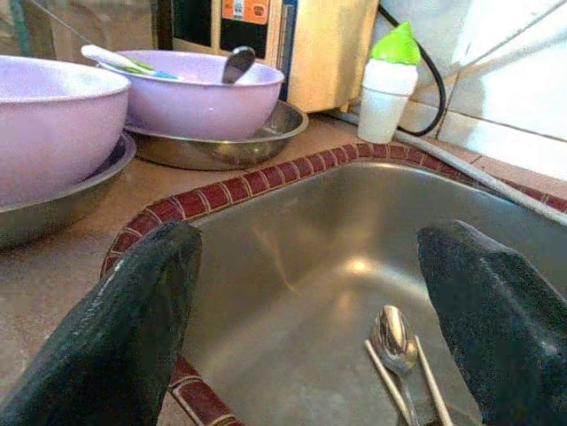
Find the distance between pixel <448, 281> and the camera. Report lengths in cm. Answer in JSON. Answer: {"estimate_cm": 8.6}
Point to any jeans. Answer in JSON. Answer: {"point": null}
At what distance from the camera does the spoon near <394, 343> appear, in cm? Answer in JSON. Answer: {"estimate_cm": 33.9}
